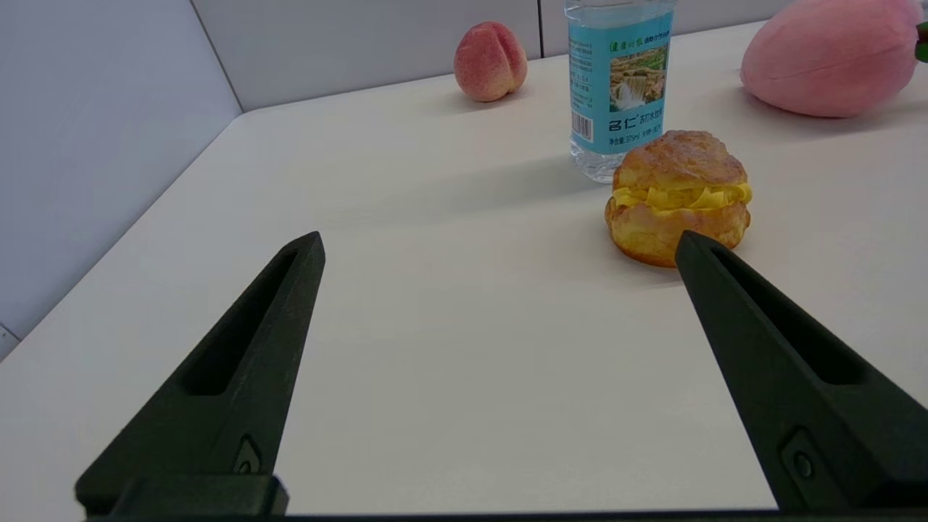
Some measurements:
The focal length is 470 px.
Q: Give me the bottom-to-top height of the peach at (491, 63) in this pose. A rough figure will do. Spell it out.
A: seven centimetres
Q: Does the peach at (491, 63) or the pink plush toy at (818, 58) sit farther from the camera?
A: the peach
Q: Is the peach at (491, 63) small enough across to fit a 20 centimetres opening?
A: yep
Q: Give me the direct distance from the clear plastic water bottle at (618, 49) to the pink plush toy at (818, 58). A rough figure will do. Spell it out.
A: sixteen centimetres
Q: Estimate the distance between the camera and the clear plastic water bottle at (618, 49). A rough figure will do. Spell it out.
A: twenty-nine centimetres
